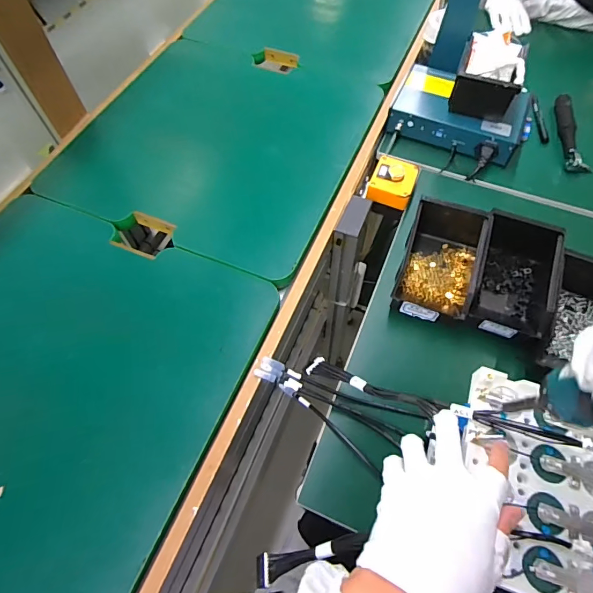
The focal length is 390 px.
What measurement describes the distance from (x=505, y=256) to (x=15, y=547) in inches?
29.70

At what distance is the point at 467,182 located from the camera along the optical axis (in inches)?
27.75

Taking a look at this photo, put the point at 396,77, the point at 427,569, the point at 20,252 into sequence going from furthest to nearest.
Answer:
the point at 396,77, the point at 20,252, the point at 427,569

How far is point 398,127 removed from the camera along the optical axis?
73.3 cm

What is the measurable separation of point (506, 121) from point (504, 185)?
0.112 m

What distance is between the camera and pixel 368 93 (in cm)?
79.1

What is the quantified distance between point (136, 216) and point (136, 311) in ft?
0.528

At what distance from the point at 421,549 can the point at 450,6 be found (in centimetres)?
88.7

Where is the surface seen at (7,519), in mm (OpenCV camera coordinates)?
(-327, 253, 447)

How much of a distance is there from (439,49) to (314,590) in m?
0.909

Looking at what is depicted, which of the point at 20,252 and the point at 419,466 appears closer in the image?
the point at 419,466

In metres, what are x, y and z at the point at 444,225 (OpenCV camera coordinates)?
(0.243, -0.117, 0.647)

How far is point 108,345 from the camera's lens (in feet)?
1.870

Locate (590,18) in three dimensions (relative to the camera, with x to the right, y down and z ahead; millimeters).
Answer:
(673, -638, 904)

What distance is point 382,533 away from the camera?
0.284m

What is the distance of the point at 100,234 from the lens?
609 millimetres

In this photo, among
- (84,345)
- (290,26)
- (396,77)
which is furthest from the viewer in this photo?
(290,26)

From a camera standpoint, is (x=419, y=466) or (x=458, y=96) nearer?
(x=419, y=466)

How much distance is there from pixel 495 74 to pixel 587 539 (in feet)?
2.195

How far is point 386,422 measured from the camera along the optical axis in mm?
508

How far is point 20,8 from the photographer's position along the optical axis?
0.587m

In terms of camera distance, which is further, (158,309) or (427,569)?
(158,309)

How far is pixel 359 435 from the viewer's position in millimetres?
506
